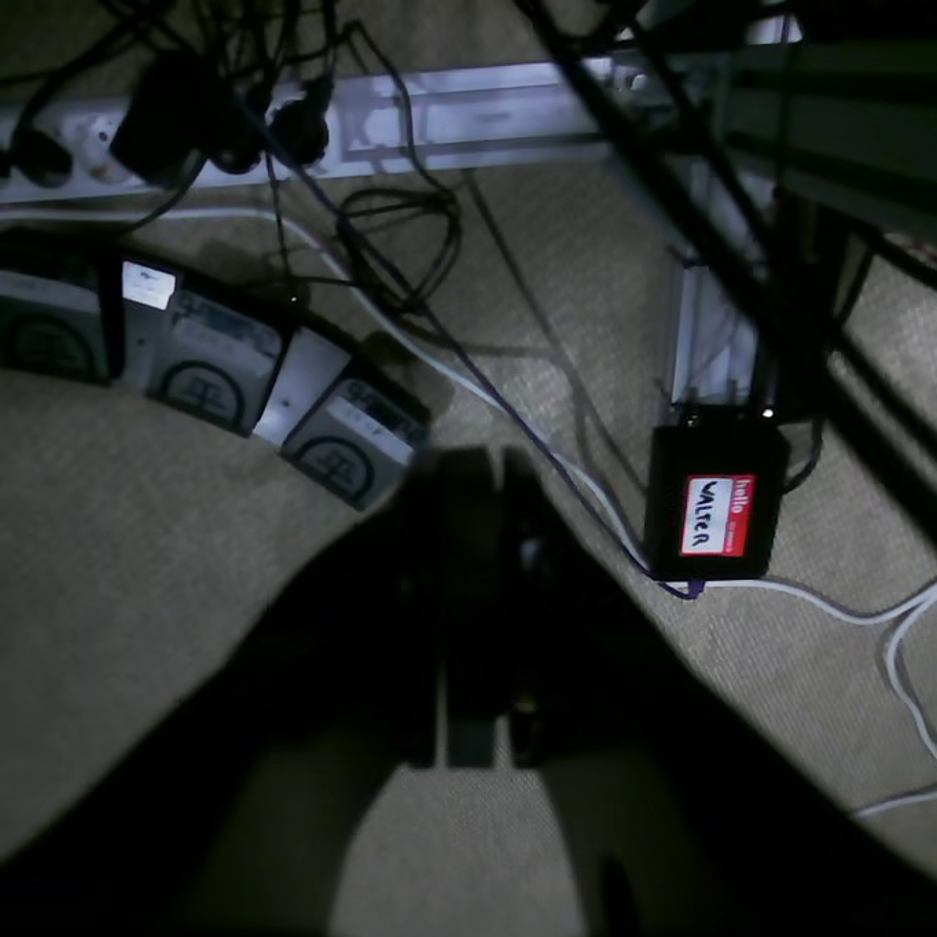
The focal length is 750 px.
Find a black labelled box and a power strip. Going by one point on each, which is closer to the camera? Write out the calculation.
Black labelled box: at (716, 503), depth ~ 59.1 cm
Power strip: at (98, 143), depth ~ 46.1 cm
Comparison: 46.1 < 59.1
Closer: power strip
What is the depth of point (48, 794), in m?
0.890
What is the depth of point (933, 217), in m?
0.250
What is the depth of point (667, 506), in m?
0.600
